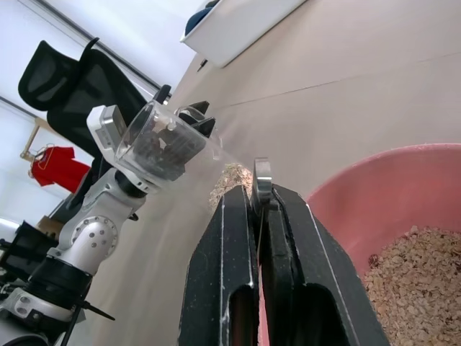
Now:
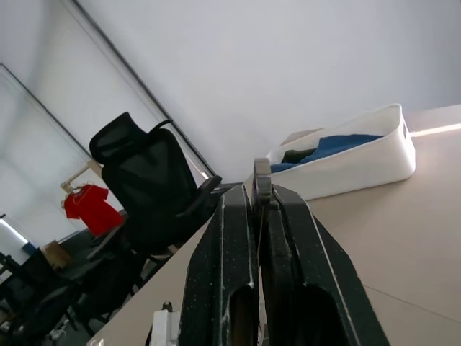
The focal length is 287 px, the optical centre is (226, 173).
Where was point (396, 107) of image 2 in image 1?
out of view
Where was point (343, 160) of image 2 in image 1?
out of view
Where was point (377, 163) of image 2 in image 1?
out of view
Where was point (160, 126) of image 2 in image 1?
[88, 49]
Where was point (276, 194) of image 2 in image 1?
on the gripper
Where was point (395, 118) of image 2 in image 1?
out of view
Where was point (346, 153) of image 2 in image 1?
out of view
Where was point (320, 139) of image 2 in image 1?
out of view
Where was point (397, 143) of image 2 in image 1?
out of view
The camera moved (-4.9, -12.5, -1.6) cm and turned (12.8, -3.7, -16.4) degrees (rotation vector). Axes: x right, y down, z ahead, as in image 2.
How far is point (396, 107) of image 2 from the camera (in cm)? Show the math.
Same point in image 1: out of view, so can't triangulate
Estimated depth: about 42.7 cm
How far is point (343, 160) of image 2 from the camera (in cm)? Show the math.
Same point in image 1: out of view, so can't triangulate
Estimated depth: about 43.1 cm
